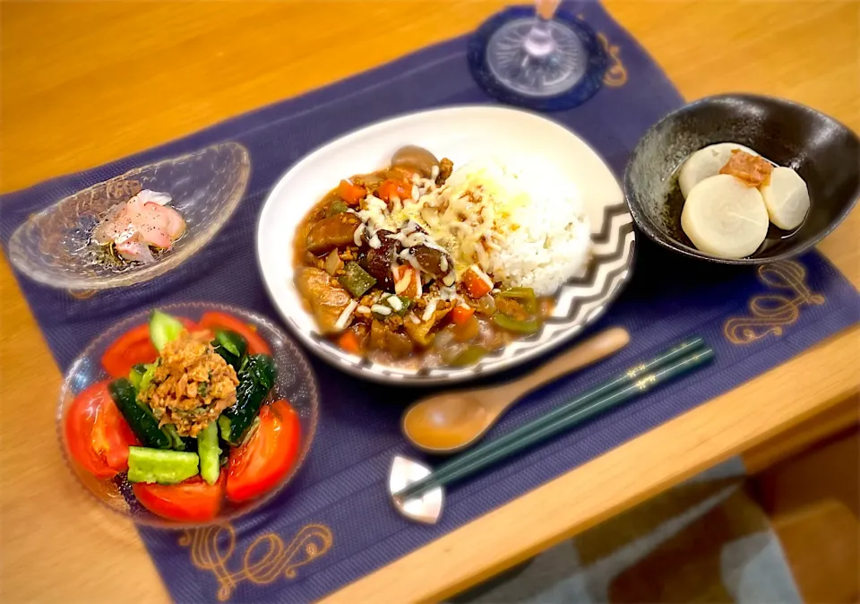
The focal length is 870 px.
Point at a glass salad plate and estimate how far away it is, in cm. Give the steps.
Pixel: (284, 388)
Edge pixels: (60, 444), (314, 377)
Span in pixels = √((314 − 60)² + (444 − 377)²) = 263 px
True span ≈ 15.9 cm
Depth = focal length × true span / span in pixels = 870 × 15.9 / 263 = 52.6 cm
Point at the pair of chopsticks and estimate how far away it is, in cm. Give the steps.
Pixel: (569, 415)
Edge pixels: (397, 498), (709, 348)
Span in pixels = √((709 − 397)² + (498 − 348)²) = 346 px
True span ≈ 21.1 cm
Depth = focal length × true span / span in pixels = 870 × 21.1 / 346 = 53.1 cm
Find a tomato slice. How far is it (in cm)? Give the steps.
Pixel: (264, 453)
Edge pixels: (235, 501), (292, 408)
Span in pixels = √((292 − 235)² + (501 − 408)²) = 109 px
True span ≈ 6.2 cm
Depth = focal length × true span / span in pixels = 870 × 6.2 / 109 = 49.5 cm
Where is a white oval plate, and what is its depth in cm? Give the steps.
Pixel: (459, 149)
Edge pixels: (257, 229), (628, 213)
Span in pixels = √((628 − 257)² + (229 − 213)²) = 371 px
True span ≈ 25.3 cm
Depth = focal length × true span / span in pixels = 870 × 25.3 / 371 = 59.3 cm
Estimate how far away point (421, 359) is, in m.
0.539
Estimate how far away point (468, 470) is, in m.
0.512
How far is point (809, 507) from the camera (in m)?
0.615
